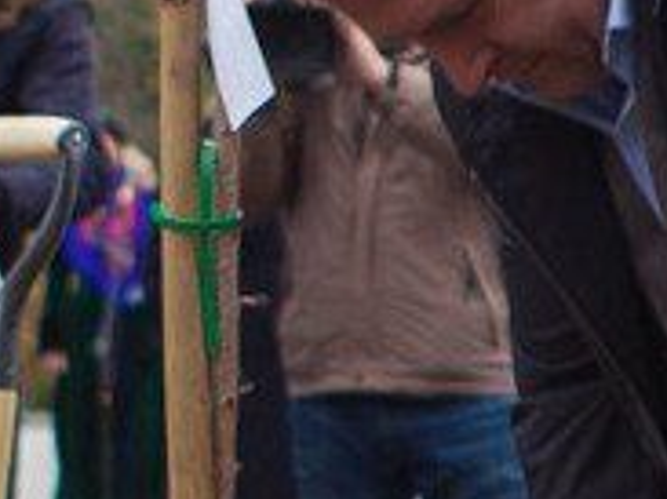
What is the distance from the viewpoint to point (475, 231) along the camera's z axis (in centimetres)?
637

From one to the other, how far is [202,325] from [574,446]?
545 millimetres

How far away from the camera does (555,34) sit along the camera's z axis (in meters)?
2.69

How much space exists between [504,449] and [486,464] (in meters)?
0.05

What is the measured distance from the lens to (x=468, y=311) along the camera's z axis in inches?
245

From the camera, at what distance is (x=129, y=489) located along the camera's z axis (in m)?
11.9

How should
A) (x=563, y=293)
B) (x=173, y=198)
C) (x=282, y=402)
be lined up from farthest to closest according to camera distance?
(x=282, y=402) → (x=173, y=198) → (x=563, y=293)

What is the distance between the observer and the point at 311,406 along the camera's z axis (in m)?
6.32

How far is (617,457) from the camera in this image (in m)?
3.23

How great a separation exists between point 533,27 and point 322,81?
360cm

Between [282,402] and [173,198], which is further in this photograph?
[282,402]

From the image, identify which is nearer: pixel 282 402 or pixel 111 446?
pixel 282 402

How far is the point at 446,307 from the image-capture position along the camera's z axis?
20.3 ft

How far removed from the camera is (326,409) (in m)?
6.29

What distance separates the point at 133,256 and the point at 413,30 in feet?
28.1

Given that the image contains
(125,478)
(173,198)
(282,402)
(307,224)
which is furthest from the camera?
(125,478)

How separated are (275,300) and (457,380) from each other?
1070 millimetres

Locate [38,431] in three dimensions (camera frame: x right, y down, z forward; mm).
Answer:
(-1907, 1178, 23461)

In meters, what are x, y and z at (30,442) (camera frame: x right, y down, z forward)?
(-1.77, 1.13, 21.25)

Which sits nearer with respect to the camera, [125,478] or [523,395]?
[523,395]

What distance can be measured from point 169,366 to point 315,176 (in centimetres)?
270

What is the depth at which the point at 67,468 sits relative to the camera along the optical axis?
1233 centimetres

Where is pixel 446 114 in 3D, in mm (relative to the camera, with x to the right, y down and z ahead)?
(94, -112, 3049)
